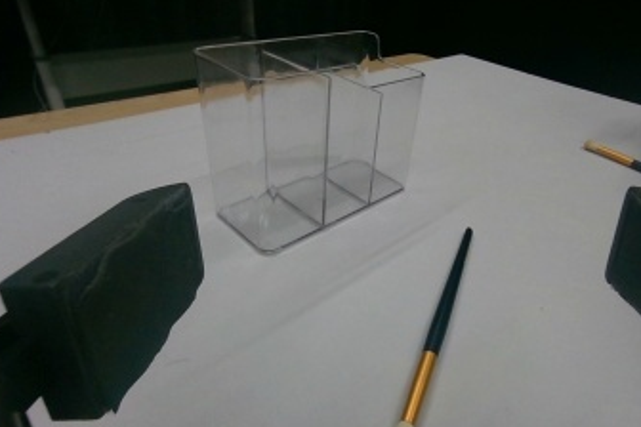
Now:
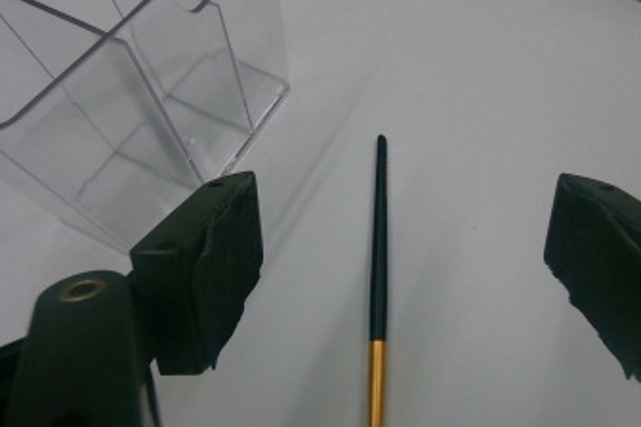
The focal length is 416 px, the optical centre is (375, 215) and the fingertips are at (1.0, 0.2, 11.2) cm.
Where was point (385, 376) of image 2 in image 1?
[430, 379]
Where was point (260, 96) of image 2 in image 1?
[382, 187]
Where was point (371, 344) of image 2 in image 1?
[423, 353]
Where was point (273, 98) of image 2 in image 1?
[391, 191]
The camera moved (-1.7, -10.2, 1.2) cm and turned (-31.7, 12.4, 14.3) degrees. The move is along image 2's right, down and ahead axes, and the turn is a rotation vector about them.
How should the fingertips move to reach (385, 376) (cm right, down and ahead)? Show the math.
Same point in image 1: (430, 379)
Lens distortion: small
Corrected for the turn = (430, 379) rotated by (31.7, -12.4, -14.3) degrees = (346, 135)
Parallax in y = 135 - 376 = -241 px
Pixels from centre = 135 - 215 = -80 px
Depth = (focal length * move down - pixels from centre * move ahead) / parallax = (416 * (-10.2) - (-80) * 1.2) / (-241) = (-4243.2 - (-96)) / (-241) = -4147.2 / (-241) = 17.2 cm
Right of the camera = (x - centre x) * depth / focal length = (385 - 375) * 17.2 / 416 = 0.4 cm
Down from the camera = (y - centre y) * depth / focal length = (376 - 215) * 17.2 / 416 = 6.7 cm
Offset = (right, down, depth) - fingertips = (0.4, 6.7, 17.2) - (1.0, 0.2, 11.2) = (-0.6, 6.5, 6.0) cm
Would the fingertips close on that exact spot? no
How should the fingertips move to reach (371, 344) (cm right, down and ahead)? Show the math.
Same point in image 1: (423, 353)
Lens distortion: small
Corrected for the turn = (423, 353) rotated by (31.7, -12.4, -14.3) degrees = (334, 113)
Parallax in y = 113 - 344 = -231 px
Pixels from centre = 113 - 215 = -102 px
Depth = (focal length * move down - pixels from centre * move ahead) / parallax = (416 * (-10.2) - (-102) * 1.2) / (-231) = (-4243.2 - (-122.4)) / (-231) = -4120.8 / (-231) = 17.8 cm
Right of the camera = (x - centre x) * depth / focal length = (371 - 375) * 17.8 / 416 = -0.2 cm
Down from the camera = (y - centre y) * depth / focal length = (344 - 215) * 17.8 / 416 = 5.5 cm
Offset = (right, down, depth) - fingertips = (-0.2, 5.5, 17.8) - (1.0, 0.2, 11.2) = (-1.2, 5.3, 6.6) cm
Would the fingertips close on that exact spot? no
